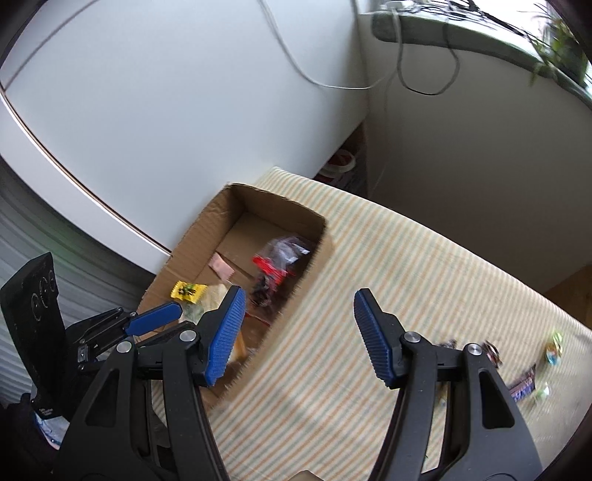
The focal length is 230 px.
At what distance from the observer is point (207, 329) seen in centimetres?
7.8

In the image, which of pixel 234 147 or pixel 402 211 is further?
pixel 402 211

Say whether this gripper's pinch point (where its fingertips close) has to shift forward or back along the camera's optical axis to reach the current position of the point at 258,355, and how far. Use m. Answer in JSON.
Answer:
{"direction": "forward", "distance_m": 0.066}

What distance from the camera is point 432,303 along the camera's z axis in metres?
0.214

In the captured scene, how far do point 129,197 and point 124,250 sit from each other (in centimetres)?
7.0

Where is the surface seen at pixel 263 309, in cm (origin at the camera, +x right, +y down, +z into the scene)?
(-4.0, 8.5, 24.9)

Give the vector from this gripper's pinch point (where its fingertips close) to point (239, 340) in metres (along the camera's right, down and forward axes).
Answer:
(-0.067, 0.083, 0.103)

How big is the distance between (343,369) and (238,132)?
1.127ft

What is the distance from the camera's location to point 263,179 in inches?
15.17

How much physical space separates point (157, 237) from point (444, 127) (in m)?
0.657

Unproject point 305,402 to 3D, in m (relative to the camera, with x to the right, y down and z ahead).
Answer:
(0.007, 0.182, 0.198)

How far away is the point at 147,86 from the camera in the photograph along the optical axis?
172 mm

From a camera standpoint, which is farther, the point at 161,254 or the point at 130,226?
the point at 161,254

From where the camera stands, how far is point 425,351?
0.062 m

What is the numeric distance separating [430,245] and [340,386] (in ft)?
0.639

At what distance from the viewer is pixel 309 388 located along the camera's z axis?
0.676 feet

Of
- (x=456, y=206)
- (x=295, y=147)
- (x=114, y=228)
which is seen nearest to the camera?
(x=114, y=228)

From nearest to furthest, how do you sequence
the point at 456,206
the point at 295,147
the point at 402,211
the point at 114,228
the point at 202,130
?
1. the point at 114,228
2. the point at 202,130
3. the point at 295,147
4. the point at 456,206
5. the point at 402,211

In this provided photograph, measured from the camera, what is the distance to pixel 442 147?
0.500 metres

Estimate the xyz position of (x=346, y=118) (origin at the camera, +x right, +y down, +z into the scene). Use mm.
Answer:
(123, -297, 522)

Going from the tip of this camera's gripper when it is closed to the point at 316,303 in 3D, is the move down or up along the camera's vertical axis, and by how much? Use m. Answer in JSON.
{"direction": "down", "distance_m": 0.043}

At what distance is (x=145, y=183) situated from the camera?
233 mm

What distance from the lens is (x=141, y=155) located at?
21.2 cm

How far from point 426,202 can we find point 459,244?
234 millimetres

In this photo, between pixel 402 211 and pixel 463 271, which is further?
pixel 402 211

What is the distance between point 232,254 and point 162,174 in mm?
147

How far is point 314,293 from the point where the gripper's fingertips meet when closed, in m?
0.136
